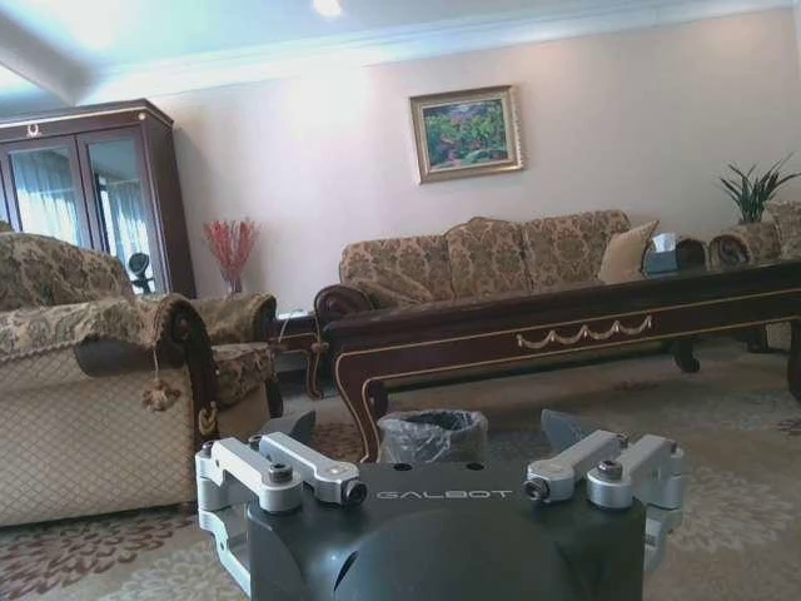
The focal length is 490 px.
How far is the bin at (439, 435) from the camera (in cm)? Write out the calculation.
True span ≈ 24.3 cm
Opposite edges: (382, 438), (487, 434)
Apparent span = sqrt((487 - 382)^2 + (438 - 434)^2) = 105 px
Depth = focal length * true span / apparent span = 490 * 24.3 / 105 = 113.4 cm
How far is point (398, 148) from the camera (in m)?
3.64
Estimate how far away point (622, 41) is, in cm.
363.0
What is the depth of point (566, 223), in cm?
337.8
